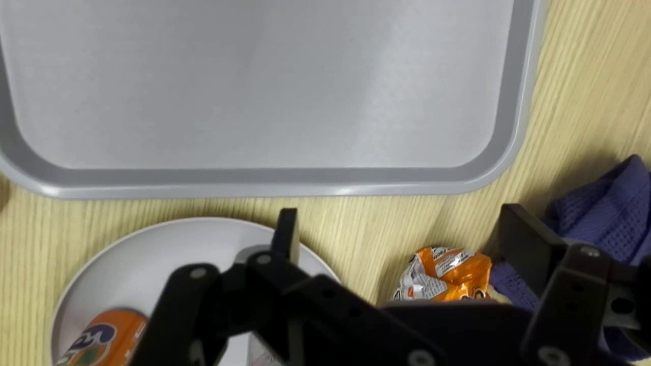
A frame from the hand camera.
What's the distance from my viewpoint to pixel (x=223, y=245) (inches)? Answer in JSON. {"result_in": 12.5}
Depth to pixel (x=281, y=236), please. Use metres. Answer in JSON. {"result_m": 0.131}
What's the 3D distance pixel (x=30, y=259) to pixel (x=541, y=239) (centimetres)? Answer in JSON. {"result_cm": 36.6}
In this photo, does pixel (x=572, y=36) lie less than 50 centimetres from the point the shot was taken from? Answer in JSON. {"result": true}
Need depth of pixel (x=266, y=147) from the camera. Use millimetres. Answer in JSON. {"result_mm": 301}
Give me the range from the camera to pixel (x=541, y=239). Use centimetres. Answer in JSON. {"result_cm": 12.6}
